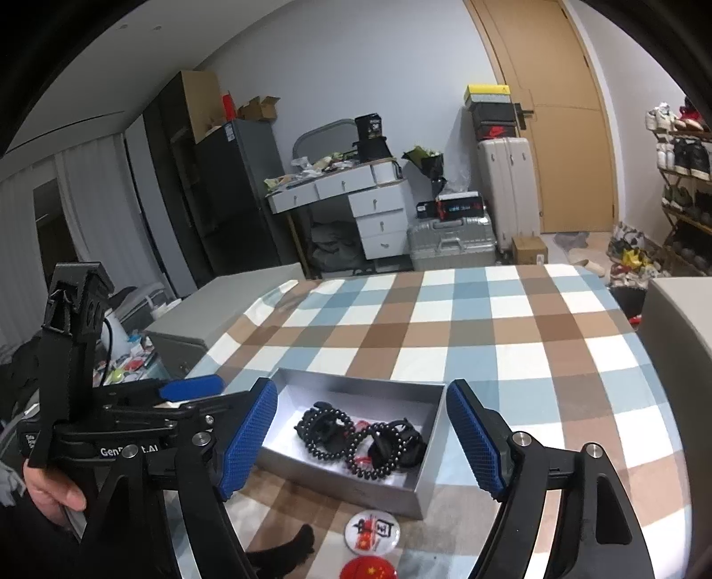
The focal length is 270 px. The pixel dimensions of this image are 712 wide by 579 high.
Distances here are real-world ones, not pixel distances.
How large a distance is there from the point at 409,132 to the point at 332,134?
58.8 centimetres

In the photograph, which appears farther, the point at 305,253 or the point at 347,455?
the point at 305,253

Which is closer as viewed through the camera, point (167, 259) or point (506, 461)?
point (506, 461)

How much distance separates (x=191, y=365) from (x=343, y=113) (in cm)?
204.9

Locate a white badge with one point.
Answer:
(373,532)

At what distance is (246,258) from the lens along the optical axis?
84.65 inches

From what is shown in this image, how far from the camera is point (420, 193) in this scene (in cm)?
186.8

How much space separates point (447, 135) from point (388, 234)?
897 millimetres

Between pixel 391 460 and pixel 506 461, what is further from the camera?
pixel 391 460

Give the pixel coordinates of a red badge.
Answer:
(370,570)

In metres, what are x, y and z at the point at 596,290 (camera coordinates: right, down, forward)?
(0.393, -0.031, 0.336)

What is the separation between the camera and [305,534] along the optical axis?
0.163 metres

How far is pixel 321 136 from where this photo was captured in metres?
1.818

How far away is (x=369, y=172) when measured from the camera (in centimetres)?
152.2

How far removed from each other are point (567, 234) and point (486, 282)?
1.892 metres

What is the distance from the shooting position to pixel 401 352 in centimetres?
36.2

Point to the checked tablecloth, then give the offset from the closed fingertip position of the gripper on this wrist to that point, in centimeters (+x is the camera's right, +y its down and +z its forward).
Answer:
(490, 321), offset (18.1, -1.9, 23.5)

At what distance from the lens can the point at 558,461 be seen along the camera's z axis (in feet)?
0.205

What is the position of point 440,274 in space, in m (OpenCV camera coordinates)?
(0.158, -0.071, 0.542)

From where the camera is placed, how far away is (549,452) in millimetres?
67

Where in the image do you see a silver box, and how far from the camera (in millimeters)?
(343, 486), 168 millimeters
